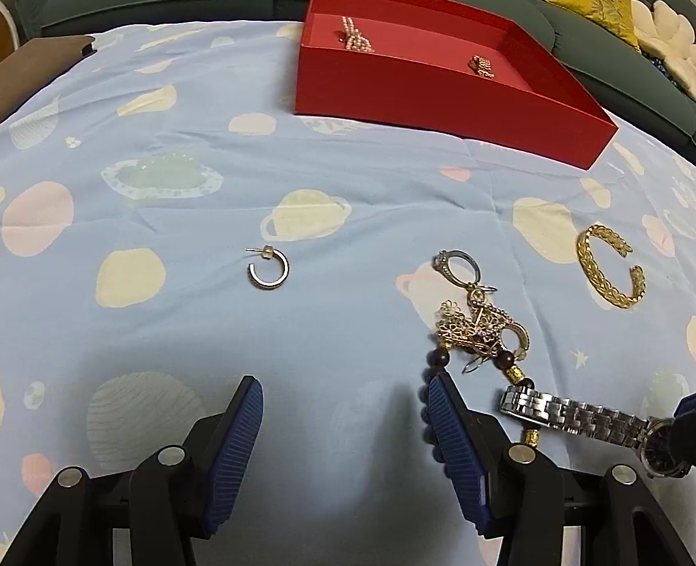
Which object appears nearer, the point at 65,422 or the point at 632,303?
the point at 65,422

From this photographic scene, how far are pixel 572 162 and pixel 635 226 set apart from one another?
0.07 metres

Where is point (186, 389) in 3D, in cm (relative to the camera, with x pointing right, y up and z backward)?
(-6.0, -3.9, -12.4)

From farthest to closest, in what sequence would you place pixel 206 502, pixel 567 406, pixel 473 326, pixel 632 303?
pixel 632 303 > pixel 473 326 > pixel 567 406 > pixel 206 502

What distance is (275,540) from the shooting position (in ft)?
0.33

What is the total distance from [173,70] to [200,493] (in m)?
0.29

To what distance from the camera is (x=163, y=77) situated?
0.738 ft

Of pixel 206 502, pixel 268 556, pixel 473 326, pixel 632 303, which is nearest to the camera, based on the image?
pixel 206 502

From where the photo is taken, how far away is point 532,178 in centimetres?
22.3

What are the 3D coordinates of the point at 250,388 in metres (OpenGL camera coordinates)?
(-0.030, -0.033, -0.109)

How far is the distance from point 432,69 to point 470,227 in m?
0.10

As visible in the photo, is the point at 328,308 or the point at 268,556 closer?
the point at 268,556

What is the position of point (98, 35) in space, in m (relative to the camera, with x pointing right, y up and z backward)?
(-0.296, 0.298, -0.286)

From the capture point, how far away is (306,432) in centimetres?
12.3

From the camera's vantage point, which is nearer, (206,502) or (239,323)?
(206,502)

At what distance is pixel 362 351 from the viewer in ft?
0.47

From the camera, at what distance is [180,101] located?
214mm

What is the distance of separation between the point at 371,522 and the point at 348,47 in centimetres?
33.8

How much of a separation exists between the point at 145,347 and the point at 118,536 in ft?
0.25

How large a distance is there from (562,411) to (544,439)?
16mm

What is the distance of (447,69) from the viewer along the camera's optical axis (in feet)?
0.61

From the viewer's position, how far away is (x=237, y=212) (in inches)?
6.68

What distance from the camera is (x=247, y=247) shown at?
0.16m
